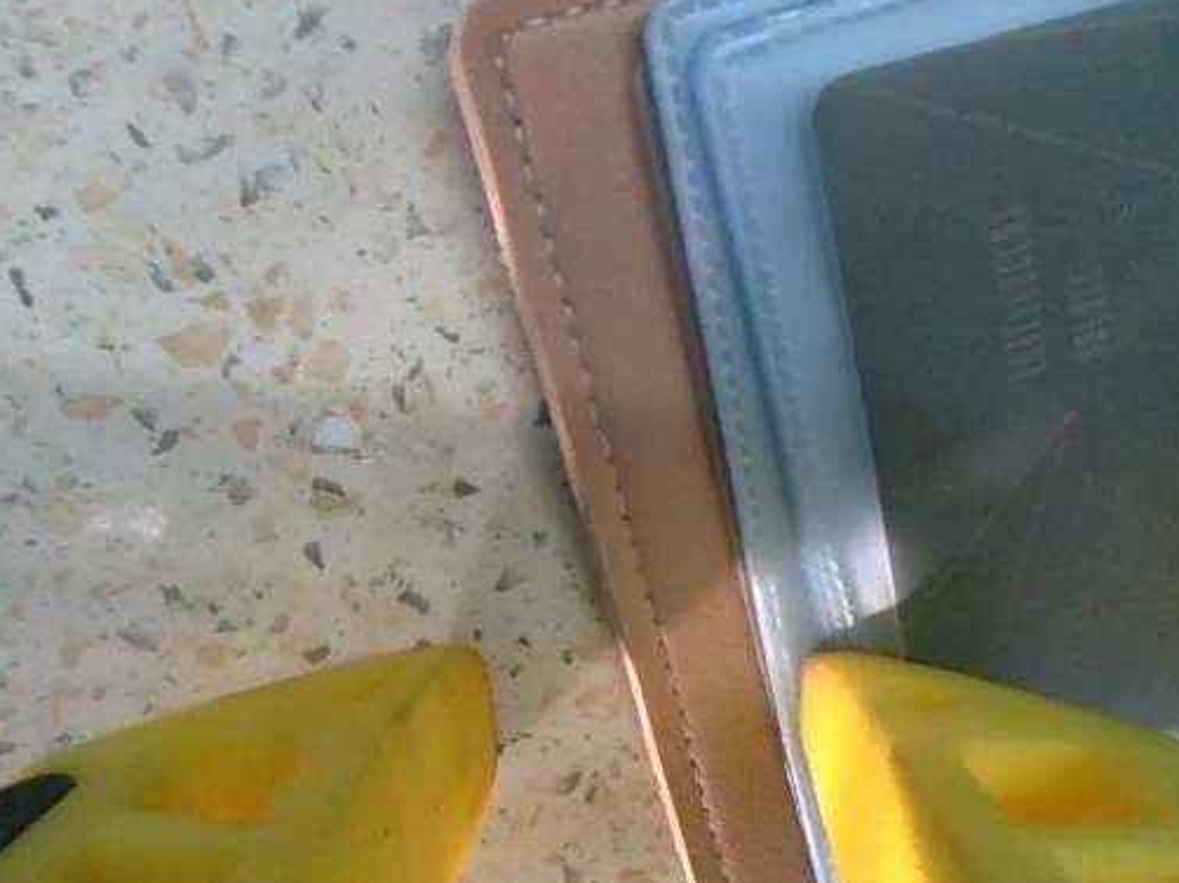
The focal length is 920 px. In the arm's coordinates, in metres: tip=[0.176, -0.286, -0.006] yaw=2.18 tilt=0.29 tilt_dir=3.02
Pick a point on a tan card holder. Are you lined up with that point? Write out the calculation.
Tan card holder: at (546, 50)
Spot straight below the gripper: (644, 689)
Gap right in the picture ~ -0.008 m
Gap up in the picture ~ 0.062 m
Picture right, in the arm's axes = (cos(yaw), sin(yaw)) = (cos(2.18), sin(2.18)) = (-0.572, 0.820)
Picture up, in the arm's axes = (-sin(yaw), cos(yaw)) = (-0.820, -0.572)
Move = gap right * picture right + gap up * picture up = -0.008 * (-0.572, 0.820) + 0.062 * (-0.820, -0.572) = (-0.046, -0.042) m
Target = tip + move = (0.176, -0.286) + (-0.046, -0.042) = (0.130, -0.328) m
Length of the move = sqrt((-0.046)**2 + (-0.042)**2) = 0.062 m
Lined up (within 0.02 m)? 0.062 >= 0.02, so no
